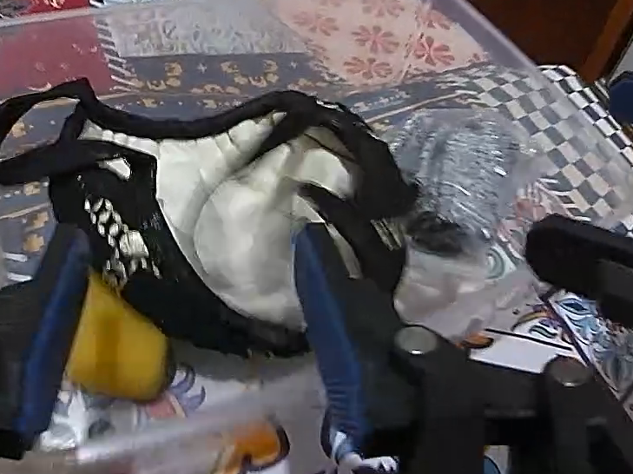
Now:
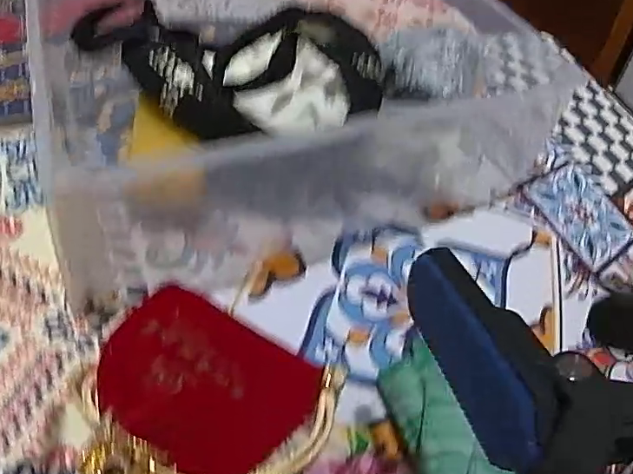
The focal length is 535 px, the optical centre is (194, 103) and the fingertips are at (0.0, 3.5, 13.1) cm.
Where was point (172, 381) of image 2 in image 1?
out of view
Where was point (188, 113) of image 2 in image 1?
[142, 293]
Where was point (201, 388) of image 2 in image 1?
out of view
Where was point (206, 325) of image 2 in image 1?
out of view
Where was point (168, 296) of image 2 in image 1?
out of view
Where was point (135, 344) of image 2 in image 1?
out of view
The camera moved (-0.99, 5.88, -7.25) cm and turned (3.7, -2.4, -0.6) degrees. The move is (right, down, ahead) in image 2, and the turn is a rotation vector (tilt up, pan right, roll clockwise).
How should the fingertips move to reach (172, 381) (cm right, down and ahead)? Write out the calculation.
Match in image 1: out of view, so can't triangulate
Depth by eye: about 15.1 cm
Right of the camera: about -0.7 cm
Down from the camera: about 8.7 cm
From the fingertips = (right, down, depth) - fingertips = (-0.7, 8.7, 15.1) - (0.0, 3.5, 13.1) = (-0.7, 5.2, 2.0) cm
If I closed now, would that point be between the fingertips? no
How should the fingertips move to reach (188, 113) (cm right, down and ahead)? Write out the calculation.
Match in image 1: (142, 293)
Lens distortion: small
Without the rotation = (142, 293) rotated by (-3.7, 2.4, 0.6) degrees = (161, 332)
Disparity in y = 332 - 113 = 219 px
Pixels from centre = 332 - 103 = 229 px
Depth = (focal length * move down - pixels from centre * move ahead) / disparity = (535 * 5.88 - 229 * (-7.25)) / 219 = (3145.8 - (-1660.25)) / 219 = 4806.05 / 219 = 21.9 cm
Right of the camera = (x - centre x) * depth / focal length = (188 - 194) * 21.9 / 535 = -0.2 cm
Down from the camera = (y - centre y) * depth / focal length = (113 - 103) * 21.9 / 535 = 0.4 cm
From the fingertips = (right, down, depth) - fingertips = (-0.2, 0.4, 21.9) - (0.0, 3.5, 13.1) = (-0.2, -3.1, 8.8) cm
If I closed now, would that point be between the fingertips? no
